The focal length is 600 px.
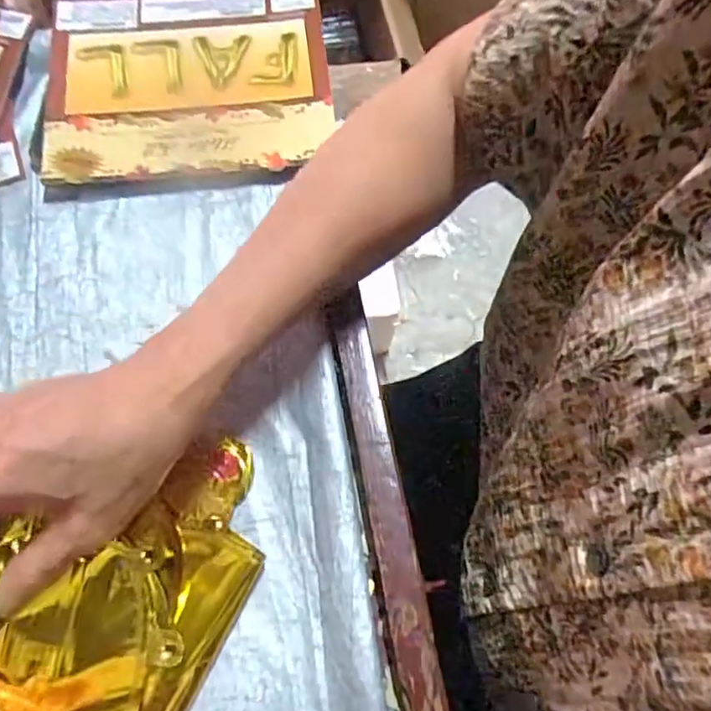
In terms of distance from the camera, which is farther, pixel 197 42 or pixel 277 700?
pixel 197 42

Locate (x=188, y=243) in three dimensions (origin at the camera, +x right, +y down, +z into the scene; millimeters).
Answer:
(-108, -72, 387)

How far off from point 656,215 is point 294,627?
0.824 ft

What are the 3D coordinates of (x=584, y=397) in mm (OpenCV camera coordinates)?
(98, 18, 263)

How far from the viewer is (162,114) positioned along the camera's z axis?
0.411 m

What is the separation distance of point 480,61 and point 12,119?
12.77 inches

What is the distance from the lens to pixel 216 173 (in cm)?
39.9

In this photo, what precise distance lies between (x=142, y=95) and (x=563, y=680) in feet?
1.411

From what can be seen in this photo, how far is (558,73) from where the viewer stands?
268 millimetres

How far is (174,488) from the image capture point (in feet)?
1.079

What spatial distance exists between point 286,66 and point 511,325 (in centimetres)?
24.3

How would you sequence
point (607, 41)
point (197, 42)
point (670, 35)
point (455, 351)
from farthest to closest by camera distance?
1. point (455, 351)
2. point (197, 42)
3. point (607, 41)
4. point (670, 35)

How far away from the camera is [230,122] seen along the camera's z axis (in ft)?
1.342

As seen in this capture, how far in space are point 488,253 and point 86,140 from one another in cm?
90.6

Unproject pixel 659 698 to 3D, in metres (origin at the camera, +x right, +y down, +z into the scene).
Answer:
(0.106, 0.120, 0.215)

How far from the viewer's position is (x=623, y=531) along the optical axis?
24.2 centimetres

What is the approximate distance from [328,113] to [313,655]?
33.2cm

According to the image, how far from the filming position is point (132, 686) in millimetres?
288

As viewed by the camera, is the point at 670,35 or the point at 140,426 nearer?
the point at 670,35

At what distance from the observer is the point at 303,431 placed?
339mm

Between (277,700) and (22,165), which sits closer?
(277,700)

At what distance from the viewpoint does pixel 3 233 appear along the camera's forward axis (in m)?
0.383

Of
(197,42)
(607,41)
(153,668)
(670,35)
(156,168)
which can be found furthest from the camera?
(197,42)
